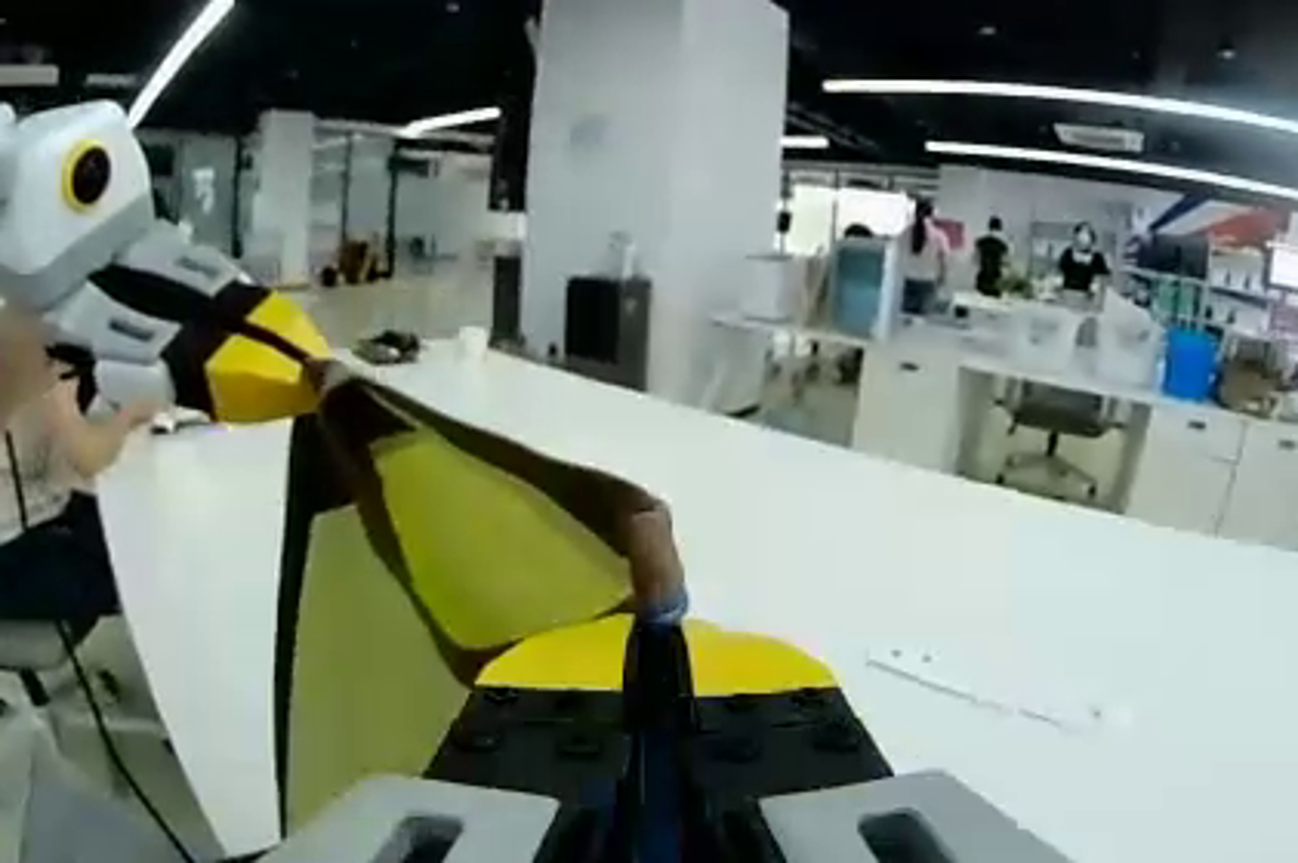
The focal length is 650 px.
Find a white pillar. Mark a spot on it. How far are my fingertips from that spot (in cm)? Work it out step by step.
Where the fingertips would meet: pixel (714, 603), depth ~ 12.8 cm
White pillar: pixel (661, 60), depth ~ 301.1 cm
Forward = object depth - fingertip depth = 301.1 - 12.8 = 288.3 cm
Right of the fingertips ~ -0.5 cm
Down from the fingertips ~ -141.9 cm
Total distance = sqrt(forward**2 + right**2 + down**2) = sqrt(288.3**2 + (-0.5)**2 + (-141.9)**2) = 321.3 cm
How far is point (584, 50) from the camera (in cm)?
327.6
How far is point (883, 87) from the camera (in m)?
5.06
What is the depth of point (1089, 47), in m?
3.57
